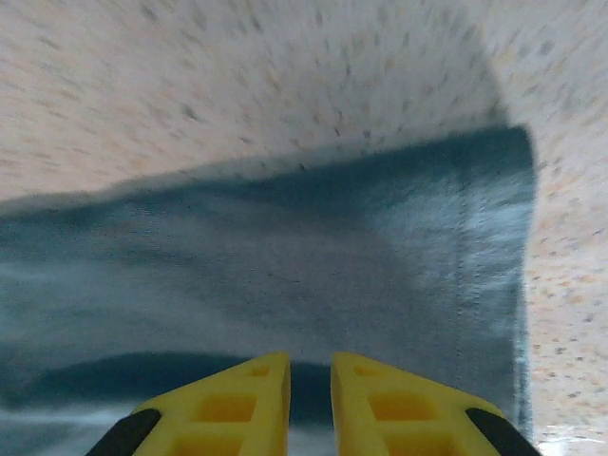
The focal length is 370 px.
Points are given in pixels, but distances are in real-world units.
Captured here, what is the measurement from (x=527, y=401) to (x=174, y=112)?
178 millimetres

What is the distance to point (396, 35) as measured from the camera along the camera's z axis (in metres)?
0.11

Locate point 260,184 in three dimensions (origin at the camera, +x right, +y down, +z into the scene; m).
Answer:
(-0.015, -0.016, 0.129)

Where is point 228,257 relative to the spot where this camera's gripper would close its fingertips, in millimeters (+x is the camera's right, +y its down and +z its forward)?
(-30, -25, 45)

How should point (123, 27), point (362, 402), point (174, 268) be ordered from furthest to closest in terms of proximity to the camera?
point (174, 268) > point (123, 27) > point (362, 402)

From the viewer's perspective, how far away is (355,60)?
115 mm

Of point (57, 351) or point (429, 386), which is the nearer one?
point (429, 386)

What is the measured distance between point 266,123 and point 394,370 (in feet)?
0.28

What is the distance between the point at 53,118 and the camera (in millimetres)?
125

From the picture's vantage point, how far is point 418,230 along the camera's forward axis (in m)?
0.13

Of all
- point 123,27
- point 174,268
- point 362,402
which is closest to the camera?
point 362,402

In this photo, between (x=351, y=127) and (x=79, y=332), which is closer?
(x=351, y=127)

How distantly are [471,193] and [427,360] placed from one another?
70 millimetres

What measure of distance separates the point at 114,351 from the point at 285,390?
0.363ft

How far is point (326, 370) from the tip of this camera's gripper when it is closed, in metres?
0.06

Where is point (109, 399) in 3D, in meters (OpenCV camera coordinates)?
(-0.085, 0.073, 0.160)

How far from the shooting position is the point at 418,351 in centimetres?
14.9

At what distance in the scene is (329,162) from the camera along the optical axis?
0.412 feet

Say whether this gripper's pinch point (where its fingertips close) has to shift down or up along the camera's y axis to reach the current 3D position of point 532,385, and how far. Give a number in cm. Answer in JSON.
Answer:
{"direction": "down", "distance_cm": 2.8}

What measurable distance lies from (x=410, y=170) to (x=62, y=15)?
121 mm

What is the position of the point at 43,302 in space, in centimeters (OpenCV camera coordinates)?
(-10.6, 2.8, 14.8)

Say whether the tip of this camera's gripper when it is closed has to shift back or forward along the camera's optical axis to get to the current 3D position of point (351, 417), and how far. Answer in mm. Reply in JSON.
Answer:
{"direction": "back", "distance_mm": 32}

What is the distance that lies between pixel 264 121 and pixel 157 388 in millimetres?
118

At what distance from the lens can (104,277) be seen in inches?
5.61

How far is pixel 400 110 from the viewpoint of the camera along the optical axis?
119mm

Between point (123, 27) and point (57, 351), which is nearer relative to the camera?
point (123, 27)

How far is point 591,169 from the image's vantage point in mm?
122
